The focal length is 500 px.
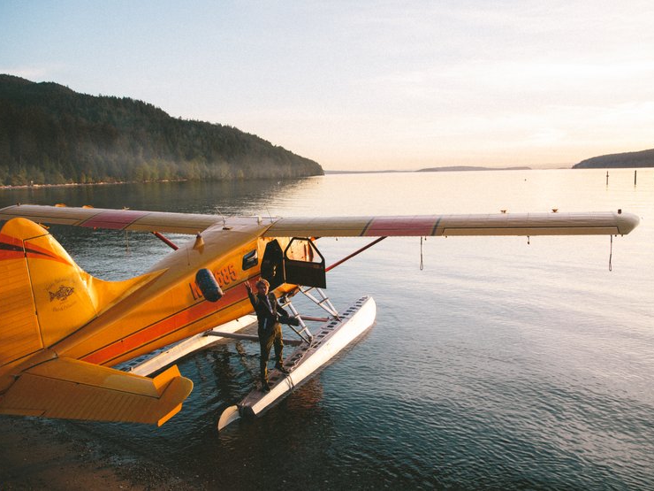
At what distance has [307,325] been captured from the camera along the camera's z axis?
47.1 feet

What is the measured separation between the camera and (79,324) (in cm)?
737

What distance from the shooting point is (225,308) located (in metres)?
9.77

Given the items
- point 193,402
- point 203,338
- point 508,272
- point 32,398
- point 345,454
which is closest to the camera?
point 32,398

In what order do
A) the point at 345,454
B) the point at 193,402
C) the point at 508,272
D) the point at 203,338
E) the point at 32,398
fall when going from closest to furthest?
the point at 32,398 < the point at 345,454 < the point at 193,402 < the point at 203,338 < the point at 508,272

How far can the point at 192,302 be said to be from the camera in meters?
8.97

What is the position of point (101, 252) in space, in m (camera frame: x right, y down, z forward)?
(-12.65, 0.40, 28.09)

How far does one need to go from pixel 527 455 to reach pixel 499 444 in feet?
1.50

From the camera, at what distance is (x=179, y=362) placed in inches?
451

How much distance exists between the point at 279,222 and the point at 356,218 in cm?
200

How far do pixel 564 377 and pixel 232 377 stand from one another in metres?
7.08

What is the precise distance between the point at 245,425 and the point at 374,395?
105 inches

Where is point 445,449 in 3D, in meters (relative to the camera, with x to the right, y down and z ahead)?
(1.88, 3.23, 7.86)

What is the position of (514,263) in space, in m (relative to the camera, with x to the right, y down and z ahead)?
(9.28, 0.87, 24.46)

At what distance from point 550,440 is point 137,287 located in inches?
287

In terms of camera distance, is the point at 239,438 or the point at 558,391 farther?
the point at 558,391

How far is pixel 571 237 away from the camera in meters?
31.5

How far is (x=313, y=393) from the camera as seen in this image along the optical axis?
32.5 ft

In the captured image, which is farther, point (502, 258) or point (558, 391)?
point (502, 258)

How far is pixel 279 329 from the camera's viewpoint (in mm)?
9576

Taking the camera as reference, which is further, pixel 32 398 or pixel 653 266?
pixel 653 266

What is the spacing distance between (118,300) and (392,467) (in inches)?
198

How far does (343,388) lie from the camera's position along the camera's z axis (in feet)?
33.2
